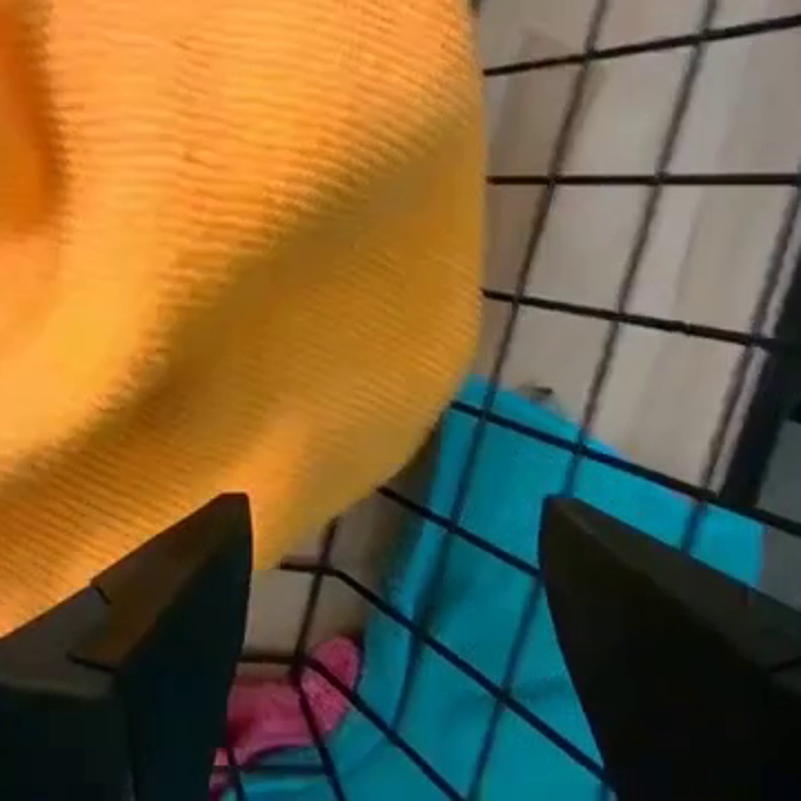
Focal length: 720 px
The distance from the camera to the blue towel at 470,608 is 23.7cm.
The fingertips will meet the pink towel at 268,724 after a gripper-frame move of 3.1cm left, 10.3cm down and 6.9cm forward.
Aiming the tool tip at the blue towel at 470,608 without moving forward requires 3.3cm right and 8.7cm down.
